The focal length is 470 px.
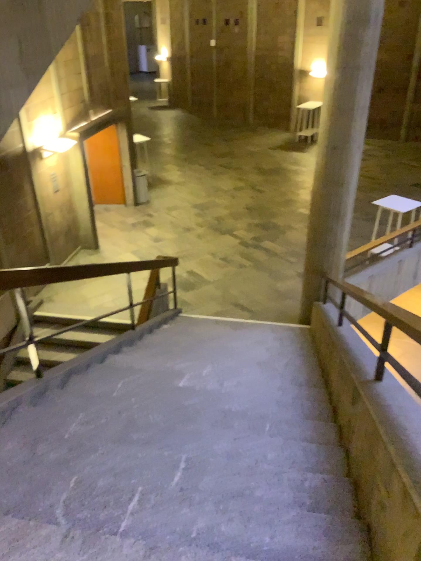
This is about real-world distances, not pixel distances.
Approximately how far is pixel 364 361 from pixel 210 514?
4.89 feet

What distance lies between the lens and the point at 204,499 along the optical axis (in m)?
1.98

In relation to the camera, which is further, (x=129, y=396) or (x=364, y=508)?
(x=129, y=396)

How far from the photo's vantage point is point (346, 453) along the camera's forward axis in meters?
2.38

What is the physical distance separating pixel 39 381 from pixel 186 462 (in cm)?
132

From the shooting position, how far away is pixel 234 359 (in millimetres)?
4336

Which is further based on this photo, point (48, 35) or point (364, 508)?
point (48, 35)

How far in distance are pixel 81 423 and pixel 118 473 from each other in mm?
611

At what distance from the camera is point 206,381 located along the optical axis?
3.63 metres

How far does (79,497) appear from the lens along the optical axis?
1.94 meters

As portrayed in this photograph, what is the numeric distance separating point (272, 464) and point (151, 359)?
6.71ft

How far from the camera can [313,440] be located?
2639 millimetres

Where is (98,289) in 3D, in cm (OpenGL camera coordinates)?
(-97, -13, -412)

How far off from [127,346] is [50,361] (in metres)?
1.18

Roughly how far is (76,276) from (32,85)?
4.22 ft

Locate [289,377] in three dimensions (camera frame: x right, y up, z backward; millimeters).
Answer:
(657, -845, -3865)

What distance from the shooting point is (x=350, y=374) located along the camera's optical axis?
8.70ft

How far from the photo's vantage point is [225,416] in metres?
2.92

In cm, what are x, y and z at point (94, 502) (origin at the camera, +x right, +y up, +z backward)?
(-47, -93, -191)

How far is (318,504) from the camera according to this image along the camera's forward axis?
1.98 meters
